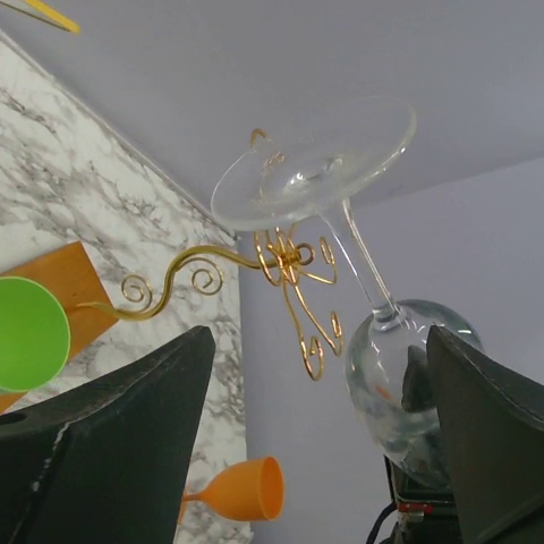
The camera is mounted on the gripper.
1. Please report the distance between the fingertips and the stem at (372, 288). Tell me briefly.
About 3.0 centimeters straight-line.
